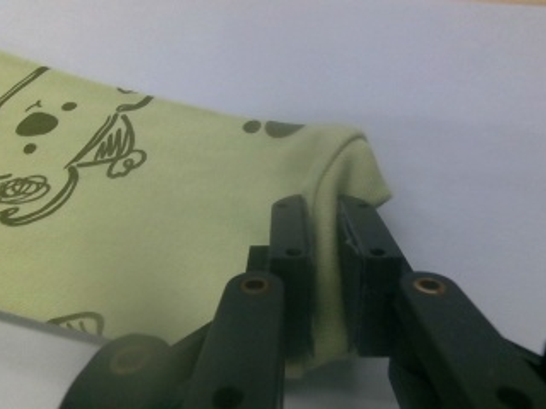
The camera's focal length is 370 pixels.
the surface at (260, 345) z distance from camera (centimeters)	5.2
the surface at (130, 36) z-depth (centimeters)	18.5
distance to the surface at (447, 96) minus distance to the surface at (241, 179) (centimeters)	3.3
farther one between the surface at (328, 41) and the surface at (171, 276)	surface at (328, 41)
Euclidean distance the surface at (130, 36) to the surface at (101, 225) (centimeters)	11.0
